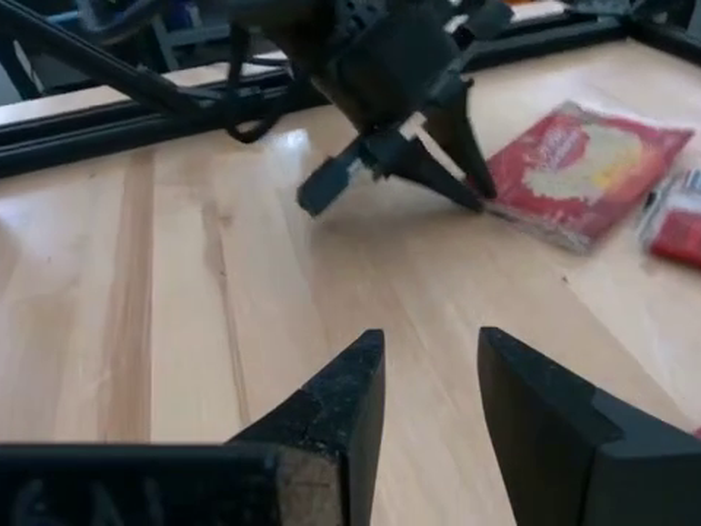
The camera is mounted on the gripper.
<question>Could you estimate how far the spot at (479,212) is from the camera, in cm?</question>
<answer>Close to 31.4 centimeters.</answer>
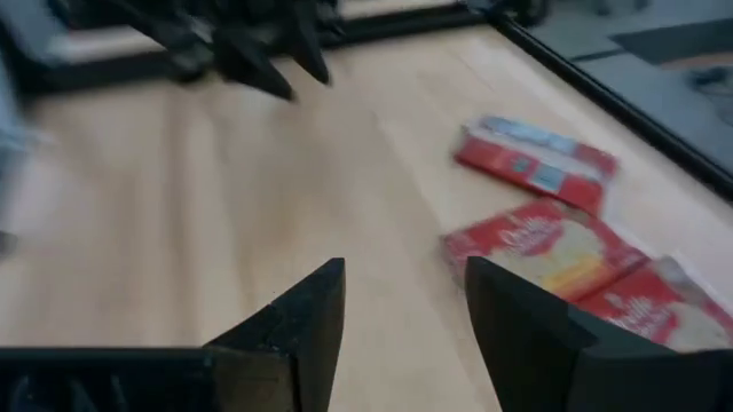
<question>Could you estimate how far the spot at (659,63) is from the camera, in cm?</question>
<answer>Close to 218.2 centimeters.</answer>
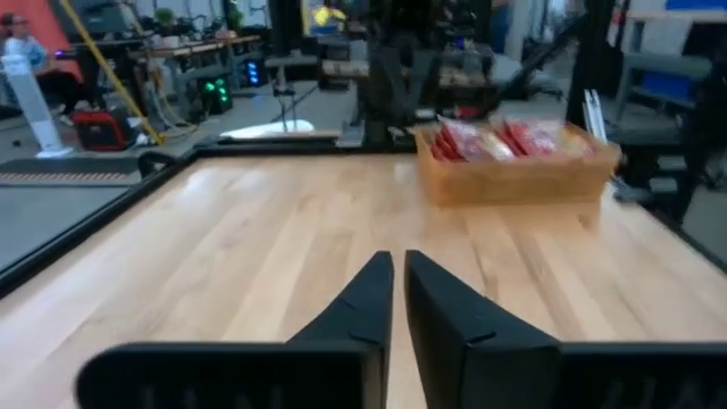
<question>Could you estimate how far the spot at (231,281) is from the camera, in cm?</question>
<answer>Close to 39.1 centimeters.</answer>
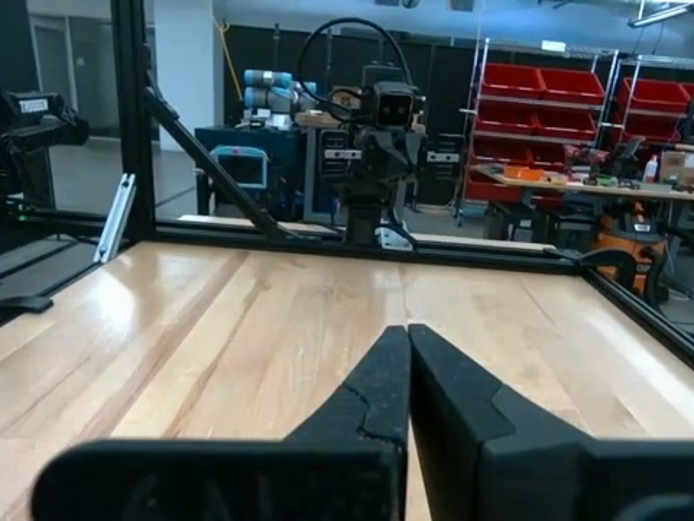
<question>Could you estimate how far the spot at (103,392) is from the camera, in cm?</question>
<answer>Close to 37.7 centimeters.</answer>
